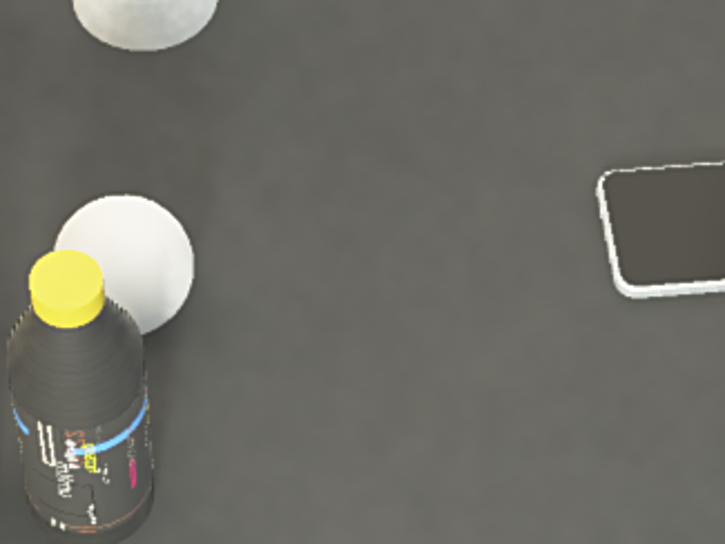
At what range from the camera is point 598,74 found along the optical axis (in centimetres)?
140.9

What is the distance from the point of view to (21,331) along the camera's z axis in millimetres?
1147

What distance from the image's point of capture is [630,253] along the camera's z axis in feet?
4.38

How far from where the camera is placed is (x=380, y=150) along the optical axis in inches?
54.25

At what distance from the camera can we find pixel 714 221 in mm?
1347
